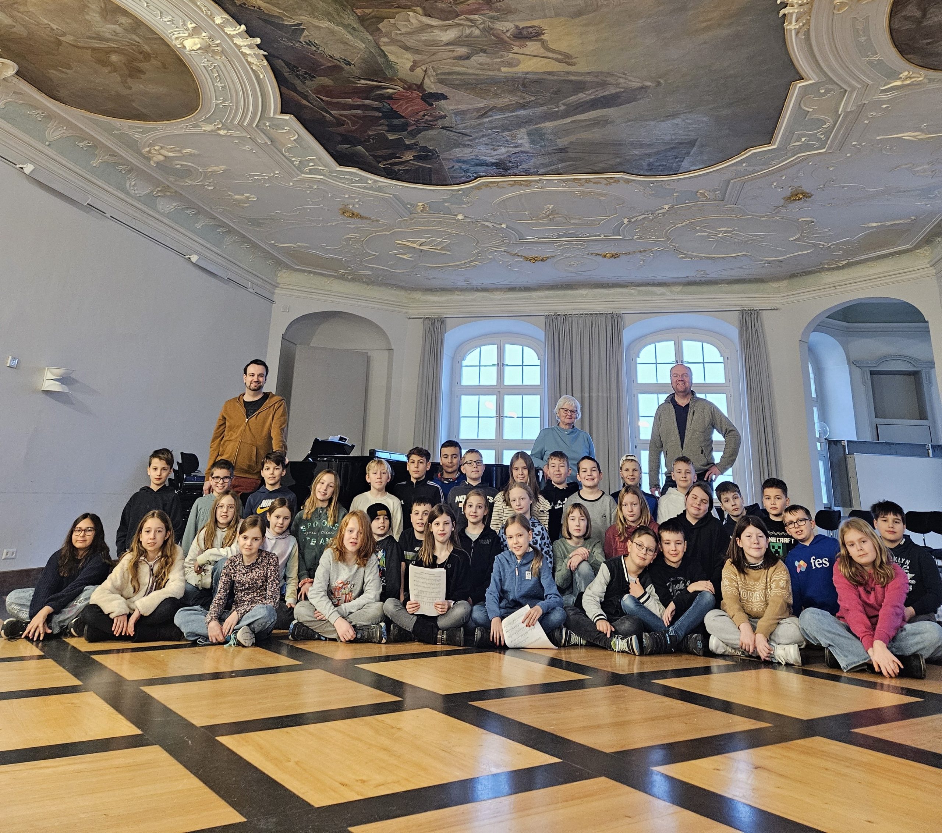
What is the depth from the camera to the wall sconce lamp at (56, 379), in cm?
641.4
